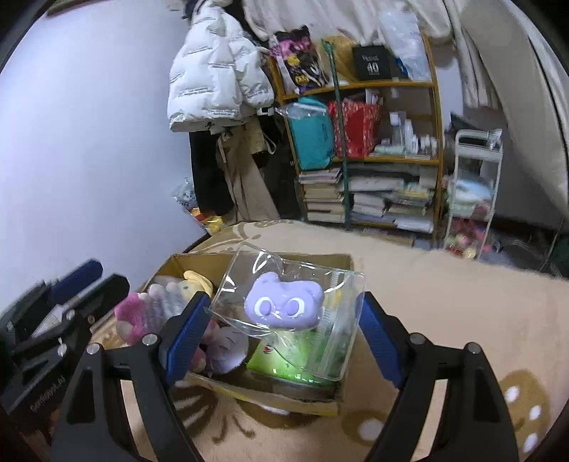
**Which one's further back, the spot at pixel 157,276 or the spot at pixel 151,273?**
the spot at pixel 151,273

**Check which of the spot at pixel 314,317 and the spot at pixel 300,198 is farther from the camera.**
the spot at pixel 300,198

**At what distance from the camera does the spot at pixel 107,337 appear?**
~0.32 m

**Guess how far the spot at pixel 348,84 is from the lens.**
~0.70 m

